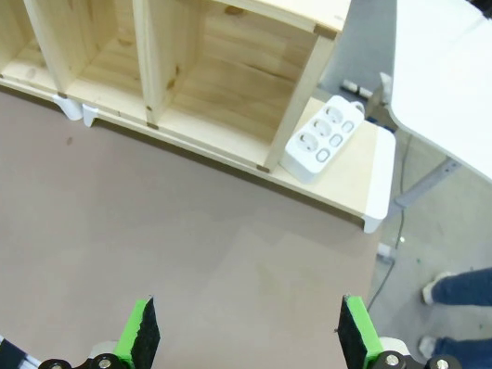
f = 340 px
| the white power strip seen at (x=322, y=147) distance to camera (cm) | 51.7 |
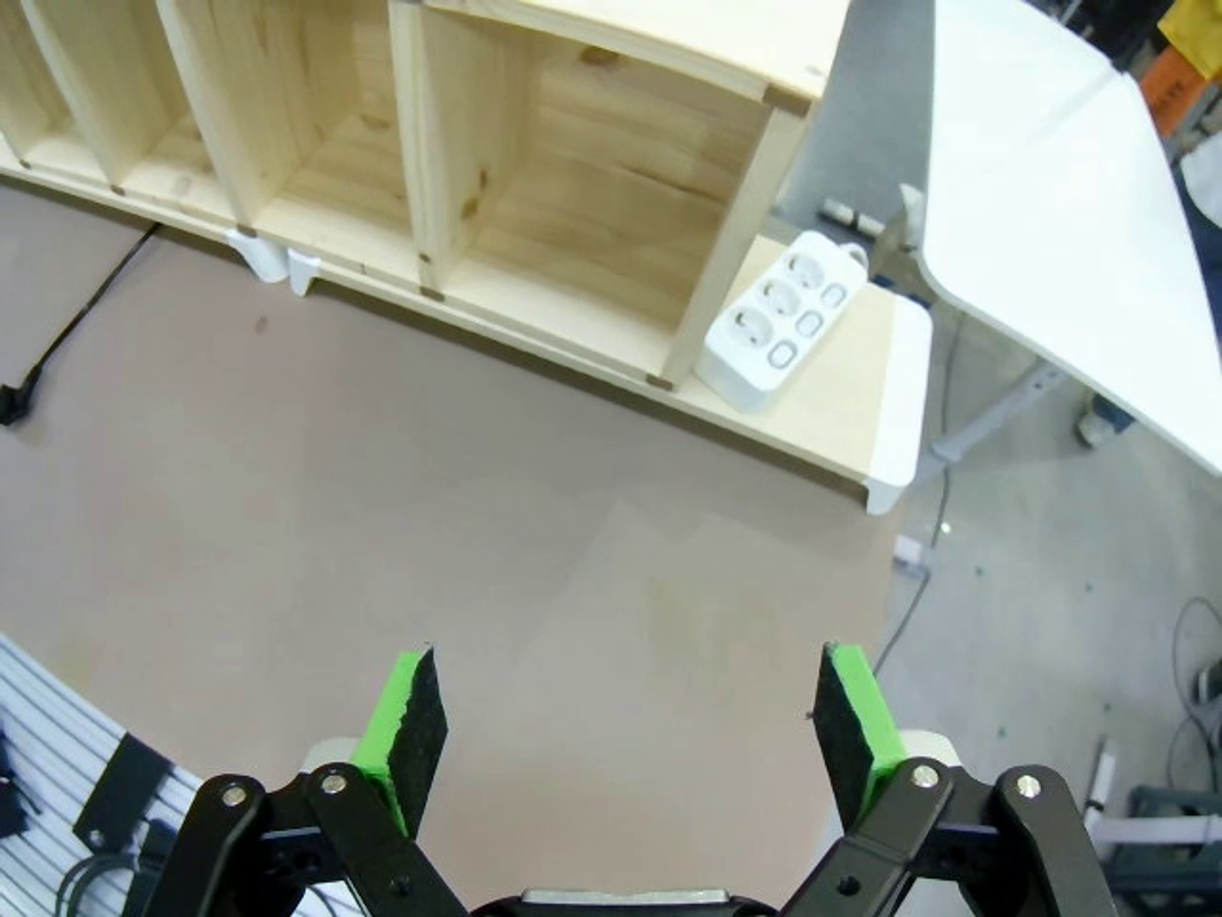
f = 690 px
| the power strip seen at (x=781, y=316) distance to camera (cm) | 52.8 |
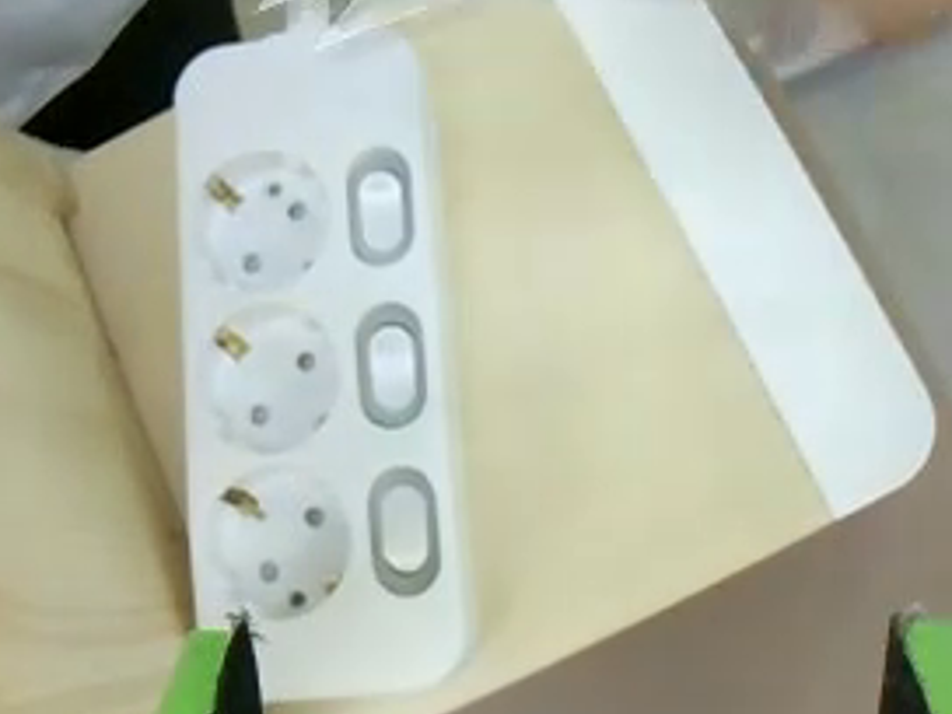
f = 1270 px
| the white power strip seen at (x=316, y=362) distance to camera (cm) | 32.2 |
